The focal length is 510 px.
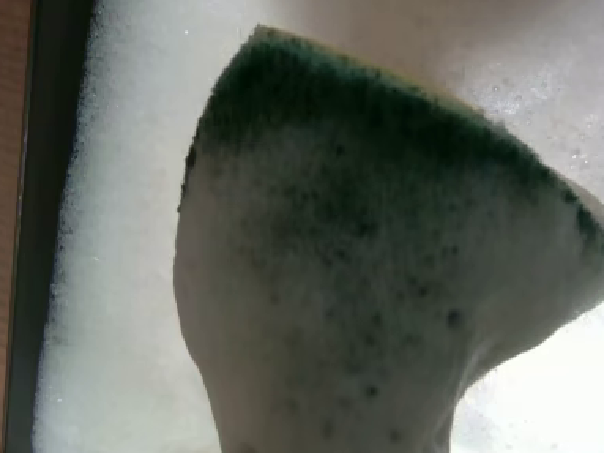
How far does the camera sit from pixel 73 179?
0.499ft

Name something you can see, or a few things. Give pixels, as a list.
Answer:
- green sponge (368, 278)

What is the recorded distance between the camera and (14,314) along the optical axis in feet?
0.594

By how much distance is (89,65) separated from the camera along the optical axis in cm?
13.5

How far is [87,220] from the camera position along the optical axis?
157 millimetres

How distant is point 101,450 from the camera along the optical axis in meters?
0.196

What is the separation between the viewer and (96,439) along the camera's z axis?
19.4cm

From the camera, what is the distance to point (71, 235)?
16.0cm
